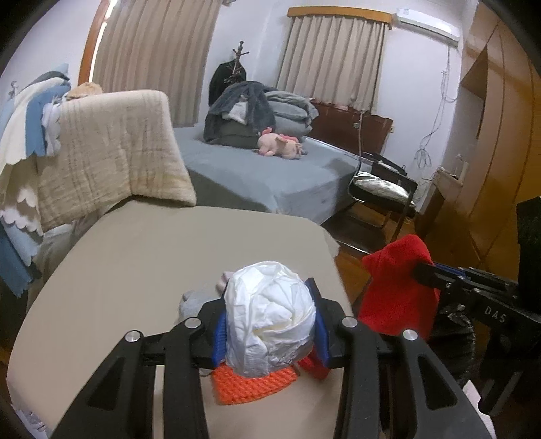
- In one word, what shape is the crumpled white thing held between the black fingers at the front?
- Round
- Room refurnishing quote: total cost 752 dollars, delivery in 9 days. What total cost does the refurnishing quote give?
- 752 dollars
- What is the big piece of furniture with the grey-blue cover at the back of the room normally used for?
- Sleeping or resting
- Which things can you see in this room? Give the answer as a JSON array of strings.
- ["crumpled white wad", "black gripper", "red cloth", "table", "bed", "chair", "curtains", "pink plush toy", "air conditioner", "folded blankets"]
- How far off is the red cloth at (399, 287) from whoever took this picture?
- It's roughly 17.1 centimeters from the lens.
